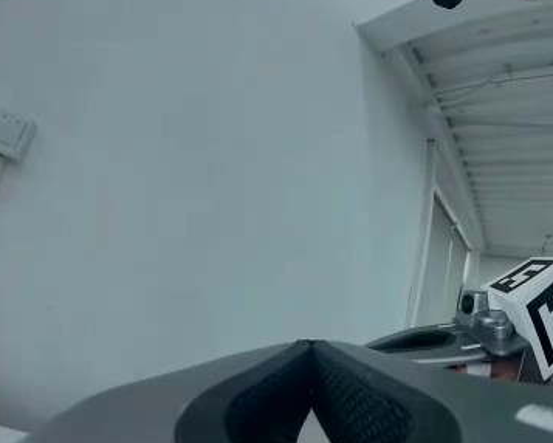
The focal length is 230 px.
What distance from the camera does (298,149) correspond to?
738 millimetres

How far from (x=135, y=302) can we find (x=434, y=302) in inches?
114.37

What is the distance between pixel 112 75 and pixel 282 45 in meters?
0.532

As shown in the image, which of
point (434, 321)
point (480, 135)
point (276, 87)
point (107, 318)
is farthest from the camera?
point (434, 321)

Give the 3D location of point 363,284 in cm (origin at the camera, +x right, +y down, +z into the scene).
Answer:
(39.1, 28.7, 98.9)

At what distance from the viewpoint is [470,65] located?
102.5 cm

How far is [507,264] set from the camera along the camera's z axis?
3.148 metres

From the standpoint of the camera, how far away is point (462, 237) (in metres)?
3.106

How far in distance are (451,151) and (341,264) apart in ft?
5.438

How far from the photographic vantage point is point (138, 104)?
0.464 metres

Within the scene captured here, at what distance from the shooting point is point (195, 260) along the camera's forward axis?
551 millimetres

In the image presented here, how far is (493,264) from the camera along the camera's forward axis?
133.86 inches

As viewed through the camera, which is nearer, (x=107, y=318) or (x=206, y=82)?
(x=107, y=318)

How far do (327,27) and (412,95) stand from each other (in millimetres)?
788

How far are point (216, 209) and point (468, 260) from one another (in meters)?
4.960

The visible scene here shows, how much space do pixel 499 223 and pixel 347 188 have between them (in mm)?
3631

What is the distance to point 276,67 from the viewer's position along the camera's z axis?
2.219ft

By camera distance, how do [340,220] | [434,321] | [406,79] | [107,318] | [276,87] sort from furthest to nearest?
[434,321]
[406,79]
[340,220]
[276,87]
[107,318]

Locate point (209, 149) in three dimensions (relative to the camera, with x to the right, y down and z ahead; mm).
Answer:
(-167, -179, 569)

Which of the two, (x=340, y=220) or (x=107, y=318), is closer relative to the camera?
(x=107, y=318)

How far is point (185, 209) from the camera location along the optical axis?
1.759ft

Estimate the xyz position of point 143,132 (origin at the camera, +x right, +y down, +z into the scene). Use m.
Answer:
(-0.296, -0.196, 0.475)

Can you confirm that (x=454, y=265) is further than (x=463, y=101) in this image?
Yes
